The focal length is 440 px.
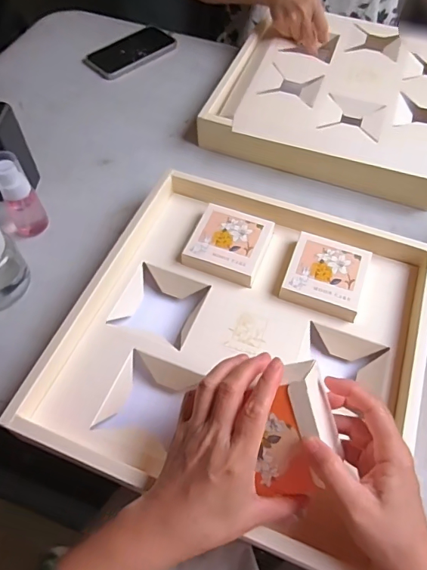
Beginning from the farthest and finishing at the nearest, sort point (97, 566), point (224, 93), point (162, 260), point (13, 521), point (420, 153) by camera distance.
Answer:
point (13, 521)
point (224, 93)
point (420, 153)
point (162, 260)
point (97, 566)

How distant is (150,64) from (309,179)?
370 millimetres

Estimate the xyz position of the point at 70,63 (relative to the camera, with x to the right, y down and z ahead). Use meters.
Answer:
(-0.254, -0.396, 0.778)

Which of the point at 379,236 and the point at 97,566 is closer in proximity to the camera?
the point at 97,566

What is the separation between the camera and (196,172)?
2.136 ft

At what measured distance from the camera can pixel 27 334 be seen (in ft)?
1.70

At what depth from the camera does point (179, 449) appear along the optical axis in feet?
1.14

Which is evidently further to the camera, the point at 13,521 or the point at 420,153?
the point at 13,521

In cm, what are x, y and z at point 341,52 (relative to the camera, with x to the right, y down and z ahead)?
(21.6, -39.1, 71.9)

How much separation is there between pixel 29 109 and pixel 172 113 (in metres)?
0.23

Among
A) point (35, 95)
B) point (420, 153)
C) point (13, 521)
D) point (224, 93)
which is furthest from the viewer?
point (13, 521)

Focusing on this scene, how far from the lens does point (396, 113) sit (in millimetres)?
631

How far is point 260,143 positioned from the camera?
2.067ft

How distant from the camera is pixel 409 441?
15.40 inches

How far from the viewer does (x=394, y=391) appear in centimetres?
44.1

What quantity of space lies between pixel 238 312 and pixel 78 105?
477 mm

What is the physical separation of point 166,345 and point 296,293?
15.4cm

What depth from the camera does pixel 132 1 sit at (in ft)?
6.53

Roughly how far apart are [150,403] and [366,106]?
52.0 centimetres

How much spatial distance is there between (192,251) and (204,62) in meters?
0.44

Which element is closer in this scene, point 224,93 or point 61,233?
point 61,233

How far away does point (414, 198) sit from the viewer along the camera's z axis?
0.60 meters

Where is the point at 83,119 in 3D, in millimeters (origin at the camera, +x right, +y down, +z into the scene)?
(-209, -269, 710)
